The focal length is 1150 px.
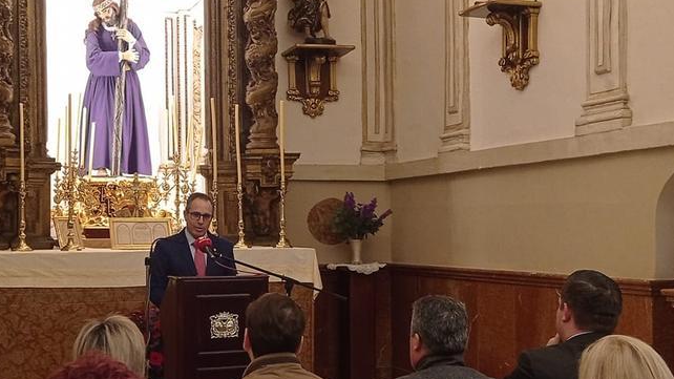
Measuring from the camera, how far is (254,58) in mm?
10010

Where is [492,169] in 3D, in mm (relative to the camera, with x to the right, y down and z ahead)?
(1221, -155, 9033)

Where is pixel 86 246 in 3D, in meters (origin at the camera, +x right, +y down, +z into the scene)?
(-1.99, 0.45, 9.16)

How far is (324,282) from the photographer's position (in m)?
10.3

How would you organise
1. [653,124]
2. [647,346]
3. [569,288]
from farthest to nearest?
1. [653,124]
2. [569,288]
3. [647,346]

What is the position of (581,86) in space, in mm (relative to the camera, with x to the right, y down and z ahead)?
(1667, -701, 7905)

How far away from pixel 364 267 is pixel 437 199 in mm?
882

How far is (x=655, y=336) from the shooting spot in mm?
6903

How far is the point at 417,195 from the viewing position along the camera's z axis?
33.7 feet

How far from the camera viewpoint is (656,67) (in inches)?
280

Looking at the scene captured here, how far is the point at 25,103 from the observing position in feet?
31.2

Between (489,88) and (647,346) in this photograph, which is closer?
(647,346)

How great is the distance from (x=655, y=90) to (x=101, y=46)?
16.5ft

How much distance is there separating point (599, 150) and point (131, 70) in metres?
4.40

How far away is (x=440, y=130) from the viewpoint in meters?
9.91

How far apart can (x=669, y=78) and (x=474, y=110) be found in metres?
2.55

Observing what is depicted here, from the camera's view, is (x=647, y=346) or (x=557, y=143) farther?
(x=557, y=143)

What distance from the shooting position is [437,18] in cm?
999

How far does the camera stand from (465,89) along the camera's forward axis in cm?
945

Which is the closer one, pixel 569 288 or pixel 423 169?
pixel 569 288

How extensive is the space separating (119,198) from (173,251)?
3212mm

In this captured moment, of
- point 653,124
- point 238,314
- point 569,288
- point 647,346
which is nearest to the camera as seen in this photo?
point 647,346

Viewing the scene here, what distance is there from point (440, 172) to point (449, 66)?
2.92ft
